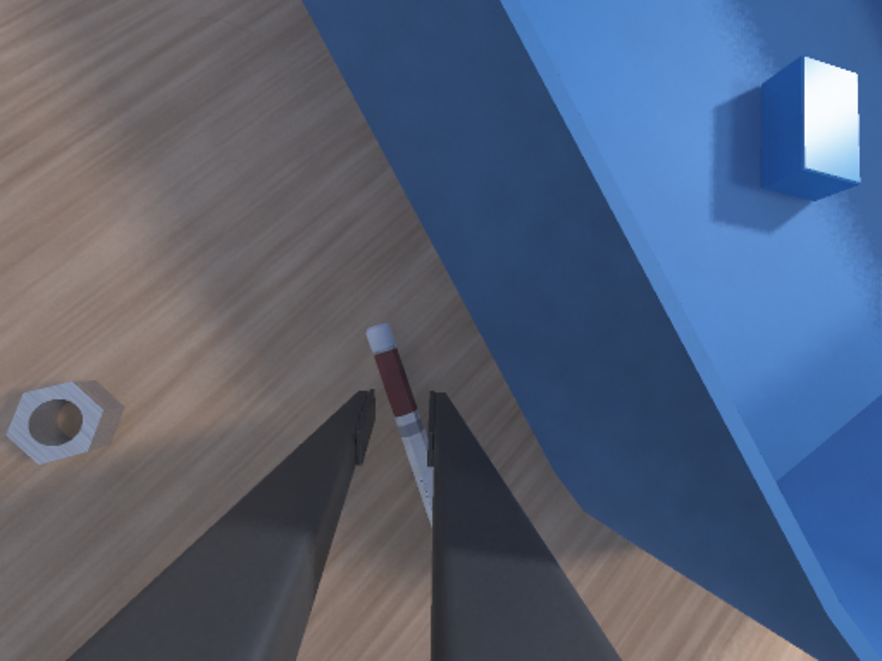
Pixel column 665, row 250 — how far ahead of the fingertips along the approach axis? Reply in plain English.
44 mm.
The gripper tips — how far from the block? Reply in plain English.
It's 193 mm.
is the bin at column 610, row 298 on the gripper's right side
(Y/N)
Y
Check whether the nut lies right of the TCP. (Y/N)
N
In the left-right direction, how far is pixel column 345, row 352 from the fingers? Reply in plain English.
Just about 19 mm left.
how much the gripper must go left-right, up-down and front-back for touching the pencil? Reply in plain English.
Estimate: 1 mm right, 0 mm down and 3 mm back.
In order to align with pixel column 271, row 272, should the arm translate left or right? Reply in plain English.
Pixel column 271, row 272? left.
